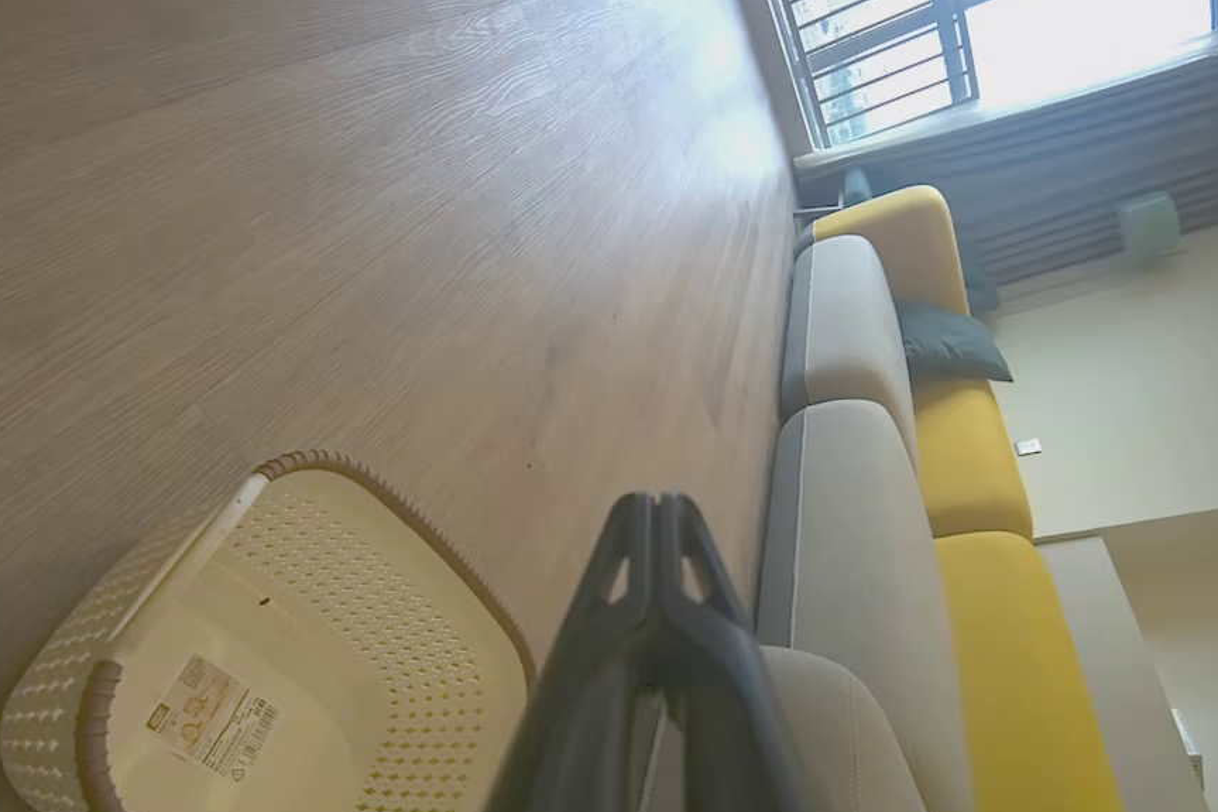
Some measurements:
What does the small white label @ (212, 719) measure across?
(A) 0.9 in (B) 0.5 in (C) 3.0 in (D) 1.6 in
C
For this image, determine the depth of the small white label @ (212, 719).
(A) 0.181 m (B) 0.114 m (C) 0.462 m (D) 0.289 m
C
